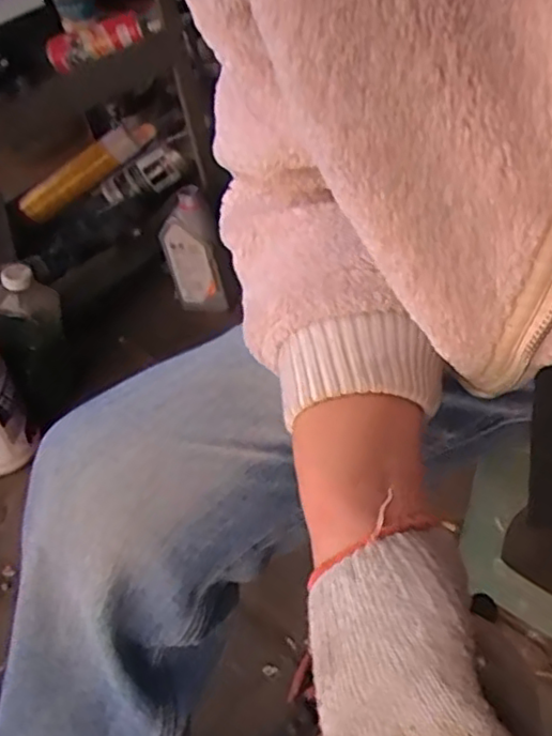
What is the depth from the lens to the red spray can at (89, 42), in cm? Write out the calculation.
Opposite edges: (47, 60), (141, 20)
Real size parallel to the image plane ~ 16.2 cm
Size in pixels = sqrt((141 - 47)**2 + (60 - 20)**2) = 102 px
Focal length ~ 690 px
Depth = focal length * real size / size in pixels = 690 * 16.2 / 102 = 109.6 cm
